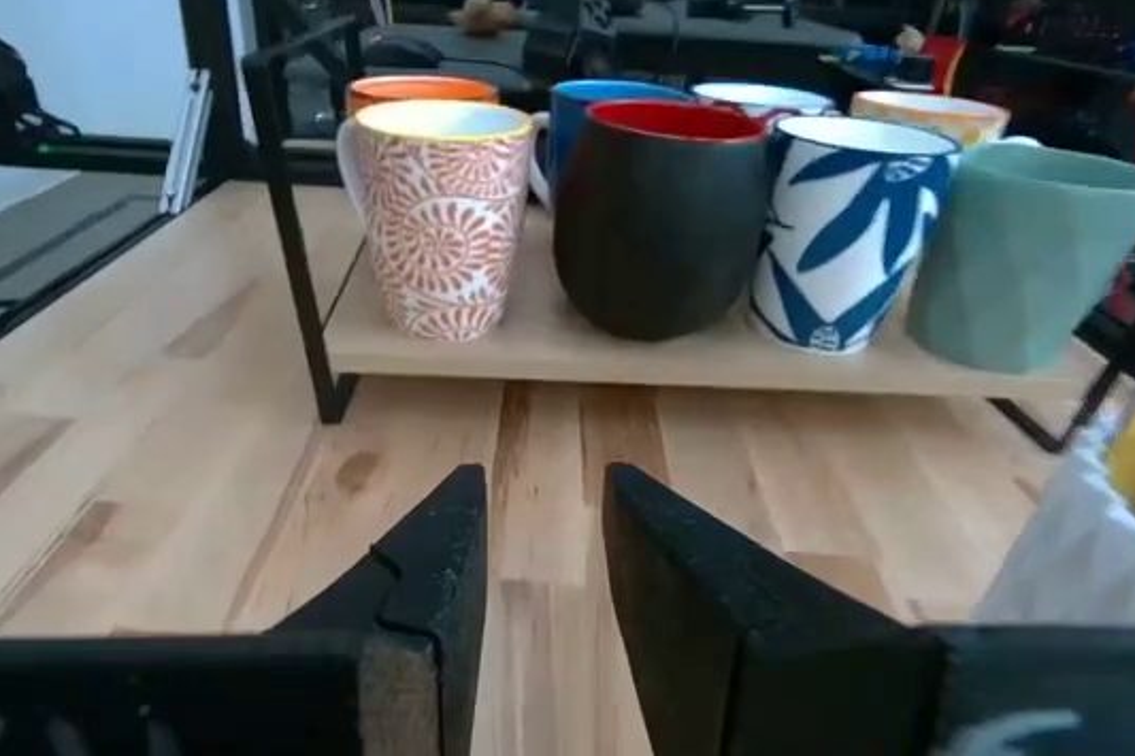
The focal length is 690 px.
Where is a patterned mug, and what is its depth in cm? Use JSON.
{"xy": [435, 156], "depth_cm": 29.2}
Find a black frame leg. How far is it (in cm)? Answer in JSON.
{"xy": [335, 390], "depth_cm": 36.2}
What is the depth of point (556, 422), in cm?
38.1
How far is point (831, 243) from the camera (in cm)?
32.5
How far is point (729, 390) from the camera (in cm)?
41.5
